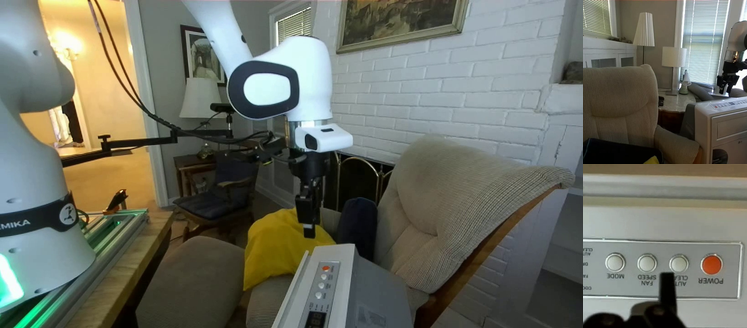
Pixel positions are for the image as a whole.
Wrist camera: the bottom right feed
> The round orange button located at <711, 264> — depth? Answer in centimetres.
The depth is 27.0 cm.
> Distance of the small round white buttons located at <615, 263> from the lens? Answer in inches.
The camera is 10.5 in from the small round white buttons located at <615, 263>.
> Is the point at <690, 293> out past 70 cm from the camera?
No.
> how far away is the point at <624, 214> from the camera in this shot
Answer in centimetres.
Maybe 26.1 cm.
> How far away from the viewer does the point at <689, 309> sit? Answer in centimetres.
27.8 cm from the camera.
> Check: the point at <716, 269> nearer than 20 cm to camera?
No.
